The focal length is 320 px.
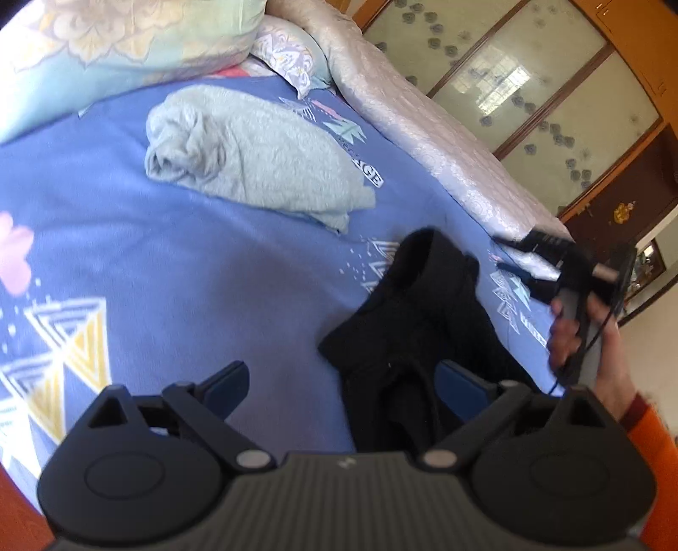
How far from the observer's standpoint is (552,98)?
4.428 ft

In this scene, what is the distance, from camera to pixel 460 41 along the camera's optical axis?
4.362ft

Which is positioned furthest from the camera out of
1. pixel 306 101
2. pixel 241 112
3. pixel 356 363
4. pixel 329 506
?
pixel 306 101

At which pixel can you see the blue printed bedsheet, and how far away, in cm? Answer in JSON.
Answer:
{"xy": [178, 271], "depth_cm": 22.5}

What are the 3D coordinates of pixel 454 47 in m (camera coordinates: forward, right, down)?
(1.369, 0.647, -1.431)

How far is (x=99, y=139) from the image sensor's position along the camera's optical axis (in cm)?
22.7

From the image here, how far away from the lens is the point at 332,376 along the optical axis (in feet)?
0.849

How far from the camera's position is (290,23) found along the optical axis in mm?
588

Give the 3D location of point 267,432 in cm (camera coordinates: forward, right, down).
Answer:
(19.9, -5.4, 10.0)

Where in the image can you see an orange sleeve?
(653, 432)

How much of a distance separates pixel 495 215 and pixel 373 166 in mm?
362

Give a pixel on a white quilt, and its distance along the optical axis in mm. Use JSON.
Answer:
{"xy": [424, 140], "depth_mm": 725}

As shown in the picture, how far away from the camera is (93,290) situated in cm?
17.0

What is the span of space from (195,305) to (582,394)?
23.9 cm

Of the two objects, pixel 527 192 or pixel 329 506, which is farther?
pixel 527 192

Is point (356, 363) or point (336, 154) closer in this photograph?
point (356, 363)

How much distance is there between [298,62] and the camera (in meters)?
0.567

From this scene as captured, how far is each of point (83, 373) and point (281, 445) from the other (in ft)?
0.474

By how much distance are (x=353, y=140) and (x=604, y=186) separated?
197.2 centimetres

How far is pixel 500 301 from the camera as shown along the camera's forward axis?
570 mm
